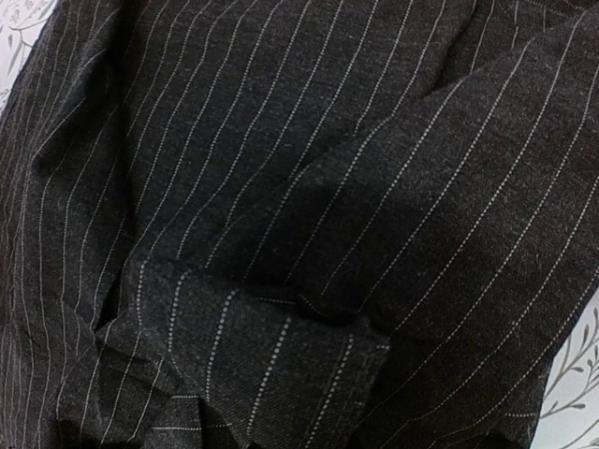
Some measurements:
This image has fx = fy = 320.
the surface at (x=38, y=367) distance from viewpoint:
13 cm
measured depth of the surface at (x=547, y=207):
8 cm
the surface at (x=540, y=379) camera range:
7 cm
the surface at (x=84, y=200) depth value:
12 cm
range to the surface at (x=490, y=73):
8 cm
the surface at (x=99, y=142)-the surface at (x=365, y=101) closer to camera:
the surface at (x=365, y=101)
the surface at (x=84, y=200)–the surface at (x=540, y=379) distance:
18 cm
